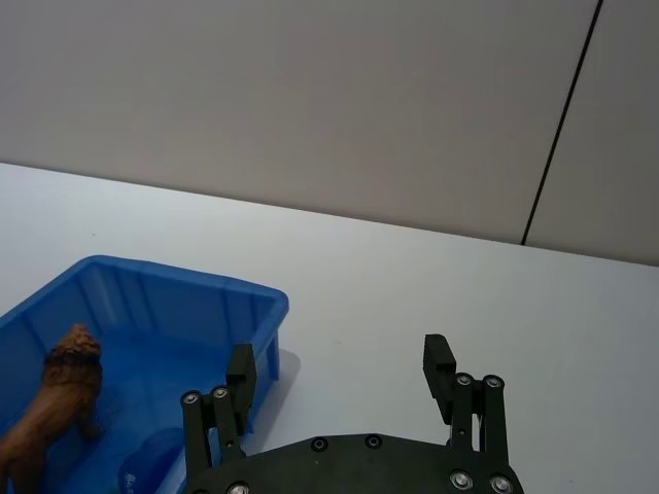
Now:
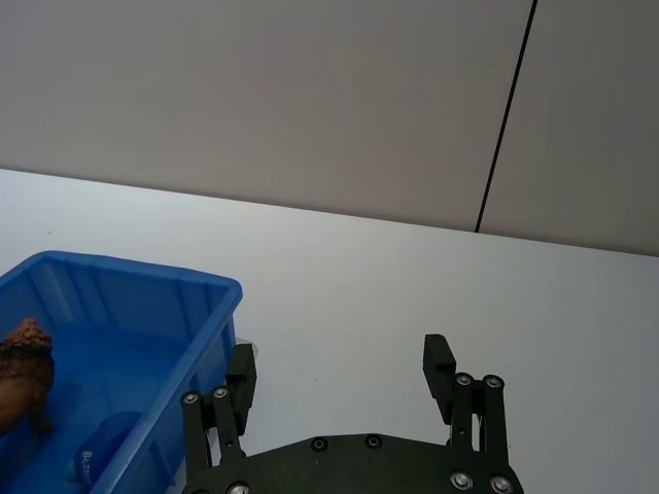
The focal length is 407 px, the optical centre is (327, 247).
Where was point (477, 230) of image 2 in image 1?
[523, 242]
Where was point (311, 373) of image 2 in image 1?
[355, 388]
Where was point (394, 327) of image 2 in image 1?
hidden
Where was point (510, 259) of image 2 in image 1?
[561, 274]
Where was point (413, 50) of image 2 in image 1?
[464, 56]
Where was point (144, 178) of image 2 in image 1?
[184, 183]
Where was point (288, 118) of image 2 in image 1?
[331, 125]
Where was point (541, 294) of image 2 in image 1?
[596, 313]
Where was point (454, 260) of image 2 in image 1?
[501, 274]
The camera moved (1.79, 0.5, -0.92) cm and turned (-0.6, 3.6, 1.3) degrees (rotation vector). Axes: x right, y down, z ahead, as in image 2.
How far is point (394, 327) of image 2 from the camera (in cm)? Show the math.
Same point in image 1: hidden, so can't triangulate
Depth ≈ 37.2 cm
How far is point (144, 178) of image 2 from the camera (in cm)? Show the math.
Same point in image 1: (184, 183)
Lens distortion: small
Without the rotation = (184, 183) rotated by (0.6, -3.6, -1.3) degrees = (153, 181)
Shift in x = 153 - 144 = 9 px, too small to triangulate
Depth ≈ 57.3 cm
